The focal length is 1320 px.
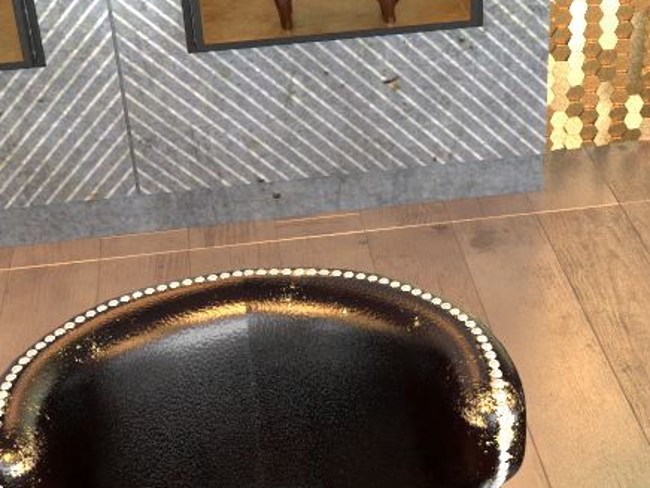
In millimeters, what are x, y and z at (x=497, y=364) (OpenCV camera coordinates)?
(155, 109, 1183)

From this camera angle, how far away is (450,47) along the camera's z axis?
3.42 meters

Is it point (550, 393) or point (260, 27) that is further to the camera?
point (260, 27)

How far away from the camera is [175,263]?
348 cm

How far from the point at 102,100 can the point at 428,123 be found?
852 mm

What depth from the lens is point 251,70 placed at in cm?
340

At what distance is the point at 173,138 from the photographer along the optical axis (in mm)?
3469

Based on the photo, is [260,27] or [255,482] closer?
[255,482]

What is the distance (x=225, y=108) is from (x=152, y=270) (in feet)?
1.52

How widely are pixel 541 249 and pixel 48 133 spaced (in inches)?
51.4

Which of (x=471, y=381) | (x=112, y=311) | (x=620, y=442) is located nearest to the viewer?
(x=471, y=381)

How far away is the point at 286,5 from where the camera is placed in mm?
3300

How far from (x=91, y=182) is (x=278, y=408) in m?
2.27

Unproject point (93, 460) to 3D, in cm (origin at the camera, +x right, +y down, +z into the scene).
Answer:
(-22, 21, 127)

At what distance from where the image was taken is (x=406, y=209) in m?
3.65

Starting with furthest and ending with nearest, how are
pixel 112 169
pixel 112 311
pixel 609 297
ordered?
pixel 112 169, pixel 609 297, pixel 112 311

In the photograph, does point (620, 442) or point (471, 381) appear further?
point (620, 442)

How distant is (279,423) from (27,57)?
6.97 feet

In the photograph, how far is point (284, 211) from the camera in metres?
3.65

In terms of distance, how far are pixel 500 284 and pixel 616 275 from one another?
30 centimetres

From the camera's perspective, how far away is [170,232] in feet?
11.9

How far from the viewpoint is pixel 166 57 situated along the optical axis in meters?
3.35

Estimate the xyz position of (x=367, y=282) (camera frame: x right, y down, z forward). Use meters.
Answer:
(0.04, 0.04, 1.31)
